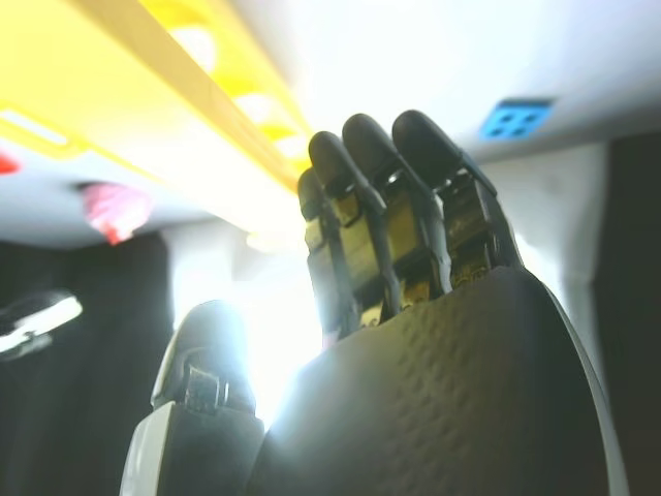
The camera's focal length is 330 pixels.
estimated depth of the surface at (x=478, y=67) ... 21.3 cm
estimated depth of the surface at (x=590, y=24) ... 18.3 cm
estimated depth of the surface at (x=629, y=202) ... 30.9 cm
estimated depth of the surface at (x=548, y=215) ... 32.7 cm
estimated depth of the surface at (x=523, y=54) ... 20.3 cm
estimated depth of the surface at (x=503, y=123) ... 27.1 cm
